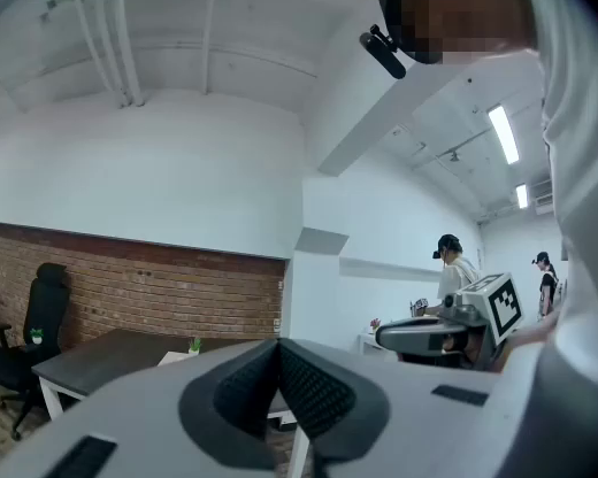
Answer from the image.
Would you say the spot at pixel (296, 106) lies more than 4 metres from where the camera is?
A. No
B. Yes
A

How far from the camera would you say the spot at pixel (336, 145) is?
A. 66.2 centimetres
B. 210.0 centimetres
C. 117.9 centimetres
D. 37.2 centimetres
C

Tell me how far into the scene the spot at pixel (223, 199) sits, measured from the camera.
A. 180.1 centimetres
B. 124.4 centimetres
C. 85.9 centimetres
B

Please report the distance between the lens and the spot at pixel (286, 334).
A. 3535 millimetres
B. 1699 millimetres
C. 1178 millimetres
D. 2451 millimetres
C

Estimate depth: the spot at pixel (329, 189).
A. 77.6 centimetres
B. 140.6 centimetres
B

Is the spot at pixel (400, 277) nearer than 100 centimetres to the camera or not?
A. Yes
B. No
B

